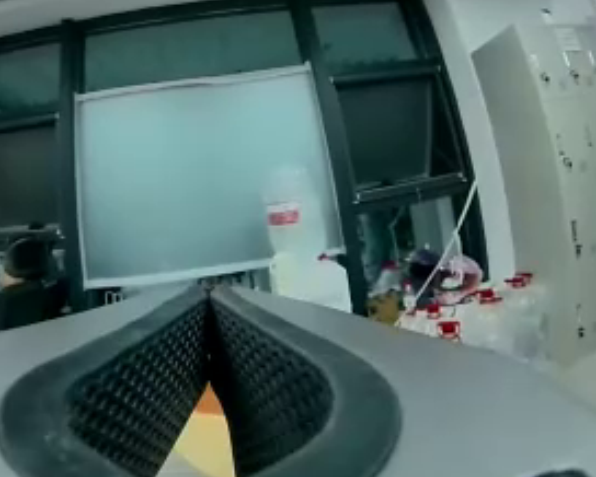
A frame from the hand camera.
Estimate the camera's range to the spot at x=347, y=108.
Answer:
Around 2089 mm
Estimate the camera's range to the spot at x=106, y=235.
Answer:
Around 1834 mm
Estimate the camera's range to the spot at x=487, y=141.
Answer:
Around 1970 mm
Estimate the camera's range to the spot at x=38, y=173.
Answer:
Around 1735 mm
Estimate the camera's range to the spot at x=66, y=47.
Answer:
Around 1539 mm
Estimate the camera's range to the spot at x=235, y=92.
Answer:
Around 1896 mm
